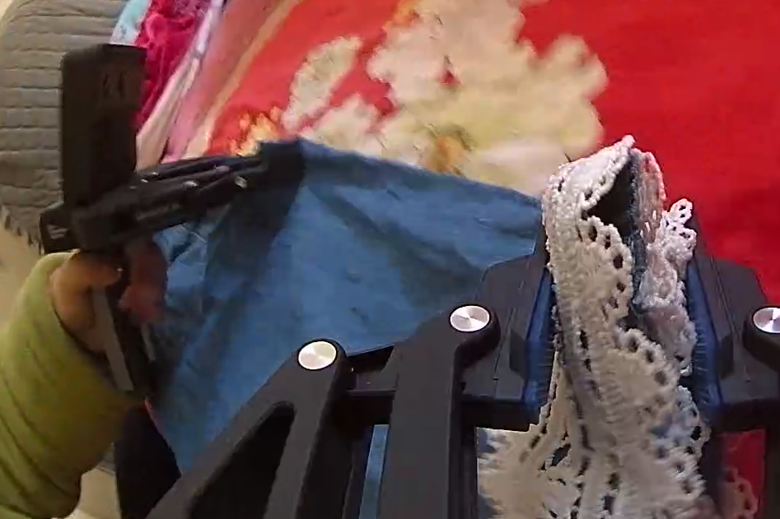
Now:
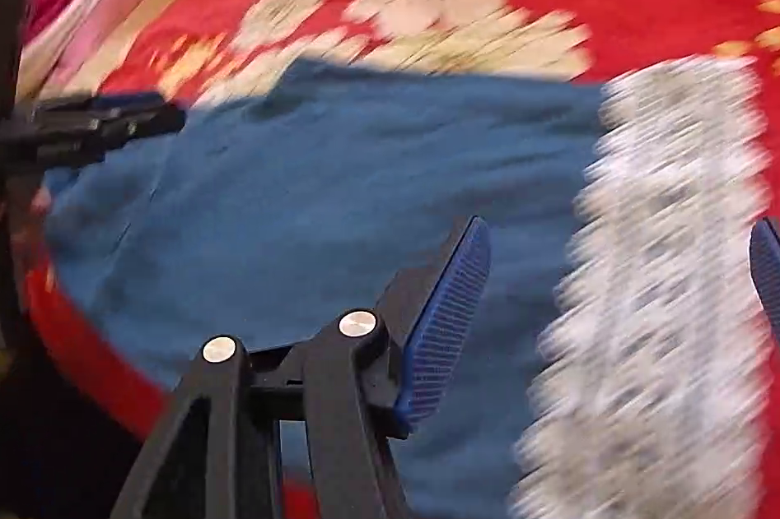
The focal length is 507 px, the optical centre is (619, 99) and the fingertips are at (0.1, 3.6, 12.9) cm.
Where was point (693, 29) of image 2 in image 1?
[758, 42]
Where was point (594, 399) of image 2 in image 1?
out of view
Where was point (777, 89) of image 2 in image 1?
out of view
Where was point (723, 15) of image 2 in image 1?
out of view
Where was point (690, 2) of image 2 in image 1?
out of view
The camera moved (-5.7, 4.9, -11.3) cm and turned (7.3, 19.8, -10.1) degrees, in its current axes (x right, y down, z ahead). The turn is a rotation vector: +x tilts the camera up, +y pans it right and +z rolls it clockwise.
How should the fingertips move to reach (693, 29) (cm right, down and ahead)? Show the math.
Same point in image 1: (758, 42)
Lens distortion: small
Without the rotation = (758, 42) rotated by (-7.3, -19.8, 10.1) degrees = (582, 117)
Shift in x = 582 - 693 = -111 px
Pixels from centre = 582 - 619 = -37 px
Depth = (focal length * move right - pixels from centre * move ahead) / shift = (507 * (-5.7) - (-37) * (-11.3)) / (-111) = (-2889.9 - 418.1) / (-111) = -3308 / (-111) = 29.8 cm
Right of the camera = (x - centre x) * depth / focal length = (693 - 619) * 29.8 / 507 = 4.3 cm
Down from the camera = (y - centre y) * depth / focal length = (29 - 99) * 29.8 / 507 = -4.1 cm
Offset = (right, down, depth) - fingertips = (4.3, -4.1, 29.8) - (0.1, 3.6, 12.9) = (4.2, -7.7, 16.9) cm
Between the fingers? no
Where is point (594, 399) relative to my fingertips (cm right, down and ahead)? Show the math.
Same point in image 1: out of view, so can't triangulate
Estimated depth ~ 13.6 cm
Right of the camera ~ -0.8 cm
Down from the camera ~ 9.2 cm
Offset = (right, down, depth) - fingertips = (-0.8, 9.2, 13.6) - (0.1, 3.6, 12.9) = (-0.9, 5.6, 0.7) cm
Between the fingers? no
